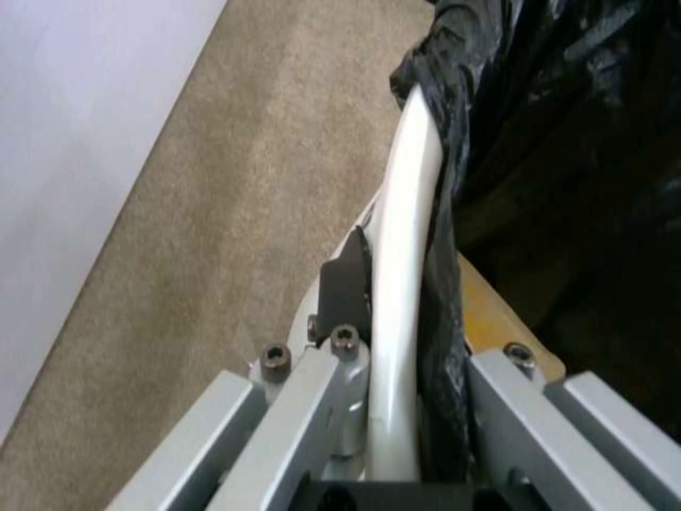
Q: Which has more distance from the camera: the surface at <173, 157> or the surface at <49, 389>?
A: surface at <173, 157>
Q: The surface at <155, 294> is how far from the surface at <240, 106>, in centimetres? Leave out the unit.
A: 30.1
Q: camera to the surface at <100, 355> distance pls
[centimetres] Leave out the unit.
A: 42.2
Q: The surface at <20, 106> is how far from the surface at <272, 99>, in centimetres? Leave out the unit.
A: 41.3
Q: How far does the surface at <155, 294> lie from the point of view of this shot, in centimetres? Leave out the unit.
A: 46.6
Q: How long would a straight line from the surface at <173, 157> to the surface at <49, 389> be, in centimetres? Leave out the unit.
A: 28.9
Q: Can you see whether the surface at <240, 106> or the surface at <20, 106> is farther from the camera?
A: surface at <240, 106>
